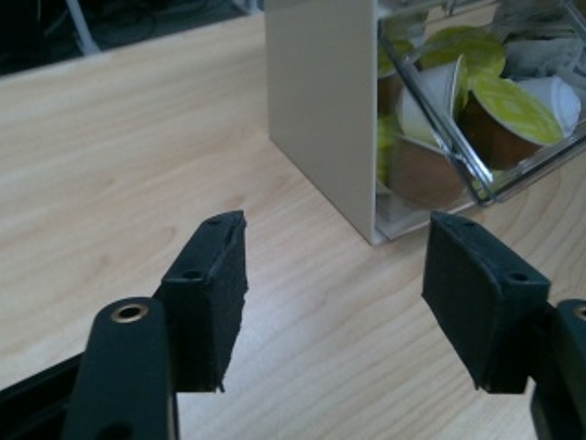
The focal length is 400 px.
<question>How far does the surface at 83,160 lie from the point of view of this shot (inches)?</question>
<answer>I'd say 11.3 inches.</answer>
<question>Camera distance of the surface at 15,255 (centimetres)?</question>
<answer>It's about 23.4 centimetres away.</answer>
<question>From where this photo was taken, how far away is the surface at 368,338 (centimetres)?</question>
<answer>Roughly 21.0 centimetres.</answer>
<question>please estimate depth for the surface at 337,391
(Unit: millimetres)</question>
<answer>192 millimetres, roughly.</answer>
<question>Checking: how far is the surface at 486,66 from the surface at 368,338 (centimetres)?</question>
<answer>Best guess: 17.8 centimetres.</answer>
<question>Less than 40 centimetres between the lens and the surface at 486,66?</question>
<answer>Yes</answer>
